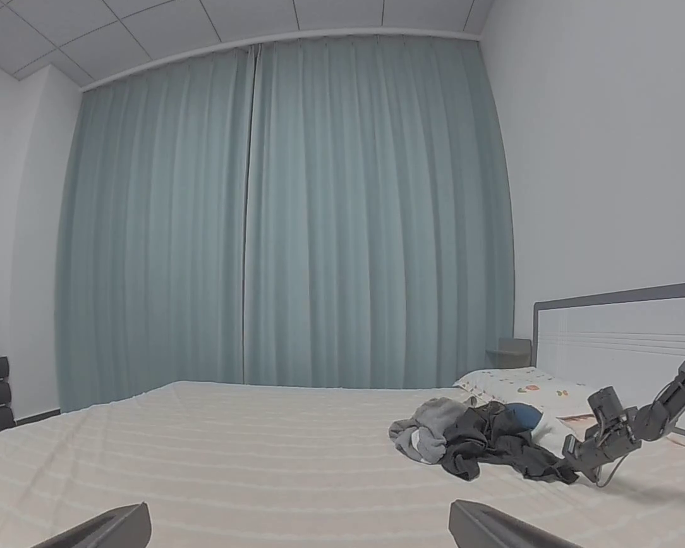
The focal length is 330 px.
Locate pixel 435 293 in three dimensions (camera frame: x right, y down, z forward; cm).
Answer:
(56.4, 10.6, 197.8)

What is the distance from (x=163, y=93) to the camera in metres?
2.29

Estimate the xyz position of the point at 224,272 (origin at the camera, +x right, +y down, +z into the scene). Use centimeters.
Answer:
(-74.4, -2.9, 200.6)

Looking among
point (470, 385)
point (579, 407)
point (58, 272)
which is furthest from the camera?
point (58, 272)

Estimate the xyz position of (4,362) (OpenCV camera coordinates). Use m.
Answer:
(-2.270, 0.463, 1.452)

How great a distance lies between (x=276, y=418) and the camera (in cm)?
97.8

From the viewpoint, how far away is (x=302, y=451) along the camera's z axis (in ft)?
2.30

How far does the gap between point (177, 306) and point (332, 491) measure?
1.82 meters

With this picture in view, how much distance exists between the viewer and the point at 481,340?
1.95 metres

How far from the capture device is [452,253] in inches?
79.82

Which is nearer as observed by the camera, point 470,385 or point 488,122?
point 470,385

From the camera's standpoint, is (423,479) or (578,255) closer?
(423,479)

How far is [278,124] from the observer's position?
218.2 cm

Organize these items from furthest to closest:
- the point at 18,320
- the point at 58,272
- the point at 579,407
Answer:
the point at 58,272 → the point at 18,320 → the point at 579,407

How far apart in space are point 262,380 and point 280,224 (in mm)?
979

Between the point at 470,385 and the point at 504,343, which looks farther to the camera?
the point at 504,343

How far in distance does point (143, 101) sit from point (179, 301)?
1.72 metres

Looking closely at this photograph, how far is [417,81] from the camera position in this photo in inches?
88.15

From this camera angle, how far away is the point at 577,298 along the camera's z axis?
1.32 m

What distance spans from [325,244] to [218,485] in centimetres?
164.1

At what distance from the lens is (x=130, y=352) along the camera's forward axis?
192.5cm

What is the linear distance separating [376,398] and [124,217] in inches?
83.45

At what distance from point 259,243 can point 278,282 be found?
0.920ft
